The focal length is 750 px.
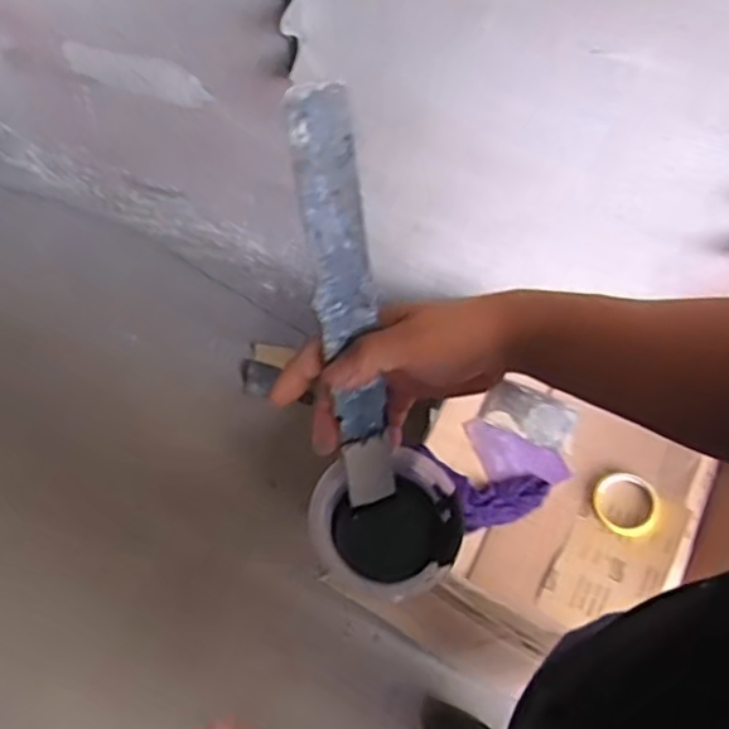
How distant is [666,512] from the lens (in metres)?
1.11

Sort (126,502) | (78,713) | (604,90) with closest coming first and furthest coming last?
(604,90), (78,713), (126,502)

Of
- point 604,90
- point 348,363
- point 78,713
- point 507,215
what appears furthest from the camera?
point 78,713

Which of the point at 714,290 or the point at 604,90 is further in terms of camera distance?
the point at 714,290

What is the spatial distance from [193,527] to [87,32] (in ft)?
3.04

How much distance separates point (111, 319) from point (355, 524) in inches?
51.36

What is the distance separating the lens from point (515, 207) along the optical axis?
3.655 feet

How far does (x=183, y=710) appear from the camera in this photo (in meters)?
1.26

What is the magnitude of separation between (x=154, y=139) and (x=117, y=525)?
738mm

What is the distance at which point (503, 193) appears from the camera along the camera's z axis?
1106mm

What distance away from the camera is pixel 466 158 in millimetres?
1087

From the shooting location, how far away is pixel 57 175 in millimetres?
1759

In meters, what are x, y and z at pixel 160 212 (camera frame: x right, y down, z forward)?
(-0.457, -0.343, 1.666)

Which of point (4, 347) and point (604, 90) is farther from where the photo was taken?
point (4, 347)

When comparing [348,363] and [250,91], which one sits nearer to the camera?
[348,363]

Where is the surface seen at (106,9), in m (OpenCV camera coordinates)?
(-0.411, -0.566, 1.158)

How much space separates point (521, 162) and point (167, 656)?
0.99 metres

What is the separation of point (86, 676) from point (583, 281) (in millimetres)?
1017

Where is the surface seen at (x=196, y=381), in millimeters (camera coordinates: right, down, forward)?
(-360, 33, 1618)

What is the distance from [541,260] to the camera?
116.0 cm

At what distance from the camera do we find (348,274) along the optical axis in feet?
1.34

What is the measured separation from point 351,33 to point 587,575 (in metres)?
0.82

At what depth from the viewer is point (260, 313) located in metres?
1.67
